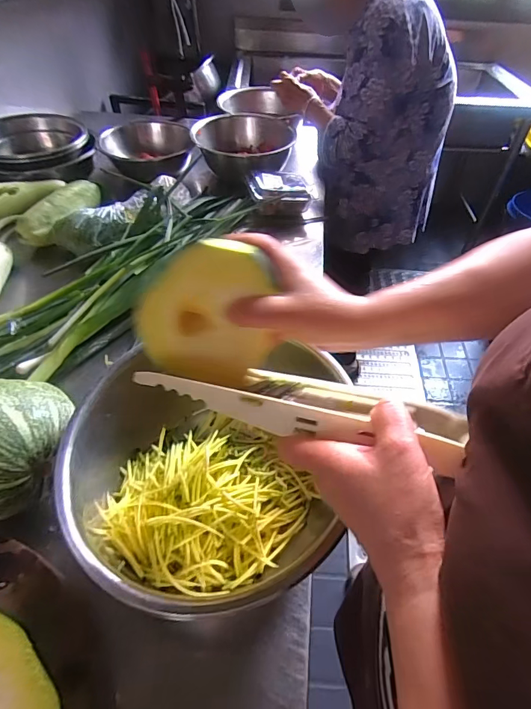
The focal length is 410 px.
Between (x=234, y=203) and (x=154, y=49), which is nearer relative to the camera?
(x=234, y=203)

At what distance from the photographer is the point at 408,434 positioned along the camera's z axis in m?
0.25

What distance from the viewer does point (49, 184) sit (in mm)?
802

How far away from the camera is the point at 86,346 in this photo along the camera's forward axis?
600mm

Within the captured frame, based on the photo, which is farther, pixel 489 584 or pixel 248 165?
pixel 248 165

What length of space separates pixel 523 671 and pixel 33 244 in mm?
825

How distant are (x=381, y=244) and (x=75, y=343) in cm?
72.8

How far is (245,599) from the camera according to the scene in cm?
32.4

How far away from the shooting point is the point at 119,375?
451mm

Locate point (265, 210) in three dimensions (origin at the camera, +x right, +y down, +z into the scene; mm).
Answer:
(4, -298, 784)

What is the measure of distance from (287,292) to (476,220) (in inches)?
82.21

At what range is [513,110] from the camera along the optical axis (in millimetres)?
1377

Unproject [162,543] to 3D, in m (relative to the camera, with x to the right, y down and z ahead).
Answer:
(-0.086, 0.158, 0.399)

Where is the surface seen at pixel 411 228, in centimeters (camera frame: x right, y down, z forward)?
(37.8, -33.0, 96.8)

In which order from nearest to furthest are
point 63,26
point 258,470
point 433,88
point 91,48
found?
point 258,470
point 433,88
point 63,26
point 91,48

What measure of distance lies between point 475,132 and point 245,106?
111.6 cm

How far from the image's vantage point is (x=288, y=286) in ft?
1.06

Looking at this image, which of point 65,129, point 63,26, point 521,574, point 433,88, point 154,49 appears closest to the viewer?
point 521,574

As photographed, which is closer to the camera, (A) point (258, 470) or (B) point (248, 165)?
(A) point (258, 470)

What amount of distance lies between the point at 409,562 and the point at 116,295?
1.702 feet

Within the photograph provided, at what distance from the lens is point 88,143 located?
34.32 inches

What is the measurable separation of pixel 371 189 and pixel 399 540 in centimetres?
84.3

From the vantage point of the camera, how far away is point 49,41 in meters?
1.10
